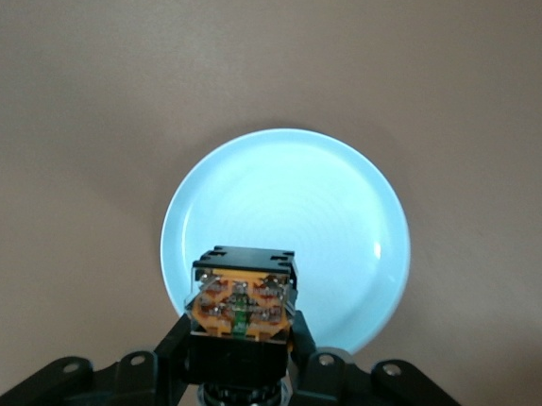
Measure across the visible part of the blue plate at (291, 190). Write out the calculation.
Physical size ≈ 18.2 cm
Opposite edges: (170, 205), (409, 260)
Size in the image = √((409 - 170)² + (260 - 205)²) = 245 px
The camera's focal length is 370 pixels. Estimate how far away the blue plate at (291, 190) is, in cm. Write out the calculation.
Distance = focal length × physical size / size in the image = 370 × 18.2 / 245 = 27.5 cm
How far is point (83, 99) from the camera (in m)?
0.277
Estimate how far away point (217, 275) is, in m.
0.128
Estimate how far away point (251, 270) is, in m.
0.127
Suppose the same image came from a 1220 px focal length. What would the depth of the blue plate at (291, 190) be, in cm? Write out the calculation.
Distance = focal length × physical size / size in the image = 1220 × 18.2 / 245 = 90.6 cm
